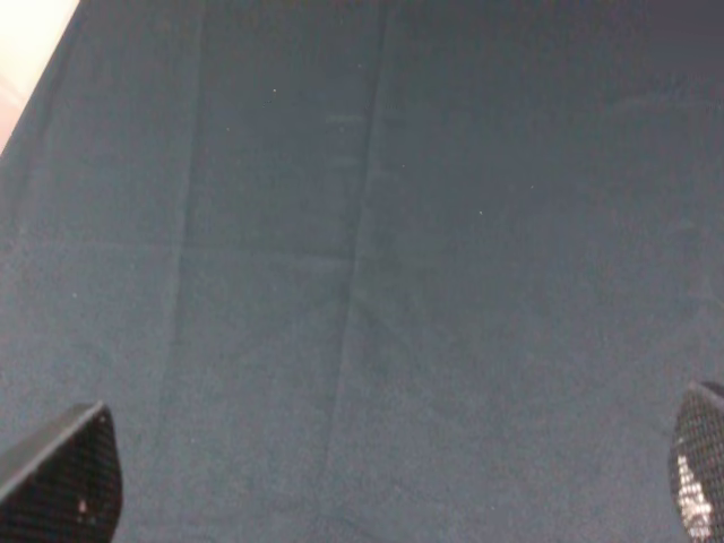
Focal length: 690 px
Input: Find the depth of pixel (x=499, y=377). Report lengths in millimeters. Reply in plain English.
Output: It's about 376 mm away.
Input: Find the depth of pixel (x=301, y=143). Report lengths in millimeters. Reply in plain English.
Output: It's about 455 mm away.
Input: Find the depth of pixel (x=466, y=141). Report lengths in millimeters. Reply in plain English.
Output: It's about 464 mm away.
